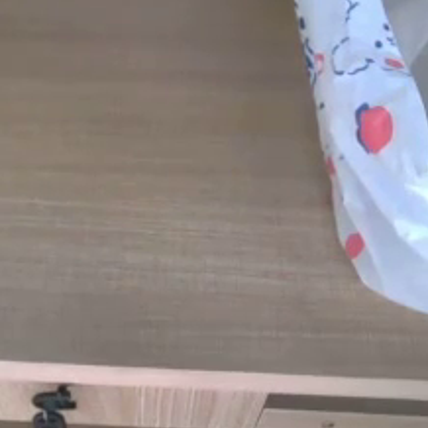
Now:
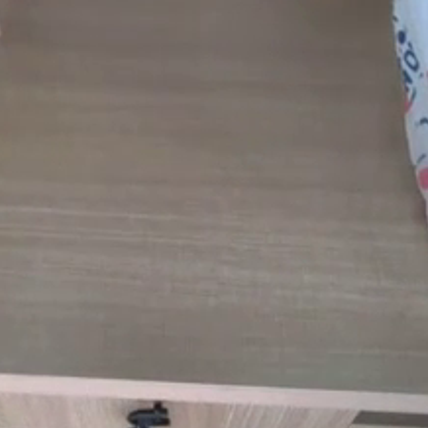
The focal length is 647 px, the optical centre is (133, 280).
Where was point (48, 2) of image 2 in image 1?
out of view
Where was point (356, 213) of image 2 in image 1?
[265, 198]
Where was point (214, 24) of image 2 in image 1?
[142, 15]
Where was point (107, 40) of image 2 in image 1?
[34, 31]
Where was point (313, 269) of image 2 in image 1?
[217, 253]
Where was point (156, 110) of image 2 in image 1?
[76, 100]
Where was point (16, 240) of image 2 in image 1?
out of view
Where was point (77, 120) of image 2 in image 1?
out of view
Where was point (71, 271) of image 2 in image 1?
out of view
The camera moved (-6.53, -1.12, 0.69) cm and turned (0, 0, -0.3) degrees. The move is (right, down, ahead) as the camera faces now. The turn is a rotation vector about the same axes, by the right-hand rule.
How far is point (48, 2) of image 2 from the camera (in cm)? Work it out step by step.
Same point in image 1: out of view, so can't triangulate
Depth by eye ≈ 60.1 cm
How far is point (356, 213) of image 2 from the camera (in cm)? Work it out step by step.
Same point in image 1: (265, 198)
Lens distortion: small
Corrected for the turn = (265, 198) rotated by (0, 0, 0.3) degrees = (265, 199)
Disparity in x = 265 − 356 = -91 px
Pixels from centre = 265 − 133 = 132 px
Depth = (focal length × move right − pixels from centre × move ahead) ÷ disparity = (647 × (-6.53) − 132 × 0.69) ÷ (-91) = (-4224.91 − 91.08) ÷ (-91) = -4315.99 ÷ (-91) = 47.4 cm
